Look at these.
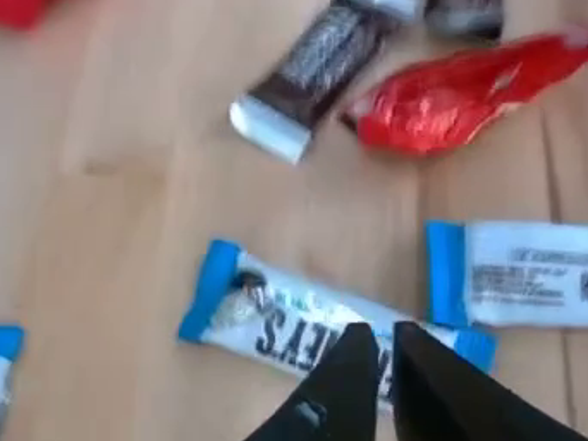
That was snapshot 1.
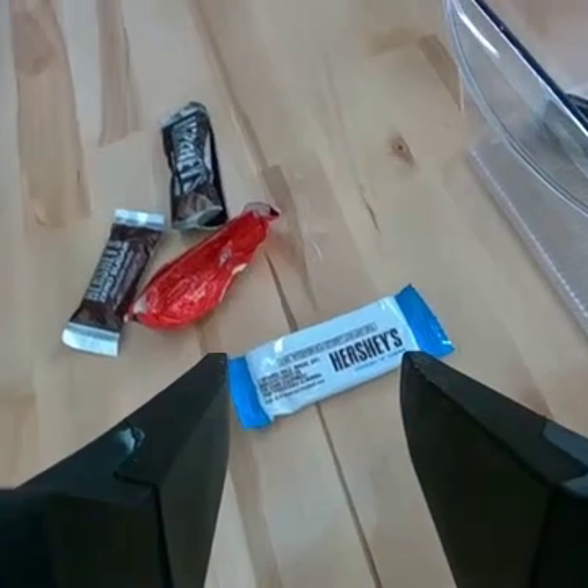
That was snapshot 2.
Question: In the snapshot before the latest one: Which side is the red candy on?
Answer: right

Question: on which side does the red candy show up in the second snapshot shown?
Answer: left

